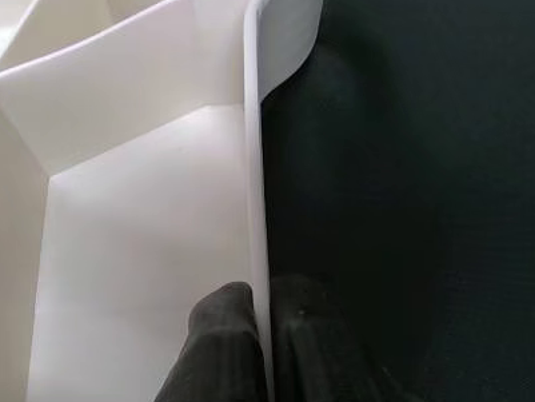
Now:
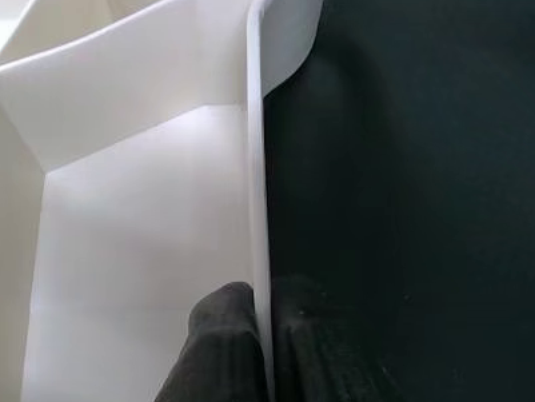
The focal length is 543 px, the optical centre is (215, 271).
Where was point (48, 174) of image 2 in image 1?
[51, 177]
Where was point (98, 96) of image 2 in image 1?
[104, 97]
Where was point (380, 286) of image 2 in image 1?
[391, 279]
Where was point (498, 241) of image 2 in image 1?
[509, 230]
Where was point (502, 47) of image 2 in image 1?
[510, 34]
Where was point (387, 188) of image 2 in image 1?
[396, 180]
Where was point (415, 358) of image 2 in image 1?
[427, 350]
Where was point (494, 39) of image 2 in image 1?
[502, 26]
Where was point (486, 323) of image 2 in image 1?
[499, 314]
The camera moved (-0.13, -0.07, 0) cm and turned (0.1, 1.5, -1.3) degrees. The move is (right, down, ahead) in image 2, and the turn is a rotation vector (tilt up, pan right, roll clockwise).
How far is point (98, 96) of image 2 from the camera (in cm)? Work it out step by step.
Same point in image 1: (104, 97)
Lens distortion: small
Without the rotation = (104, 97) rotated by (-0.1, -1.5, 1.3) degrees = (93, 94)
Parallax in x = 93 - 98 = -5 px, too small to triangulate
Depth by eye ≈ 15.7 cm
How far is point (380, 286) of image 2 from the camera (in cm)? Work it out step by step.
Same point in image 1: (391, 279)
Lens distortion: small
Without the rotation = (391, 279) rotated by (-0.1, -1.5, 1.3) degrees = (375, 284)
Parallax in x = 375 - 380 = -5 px, too small to triangulate
Depth by eye ≈ 14.0 cm
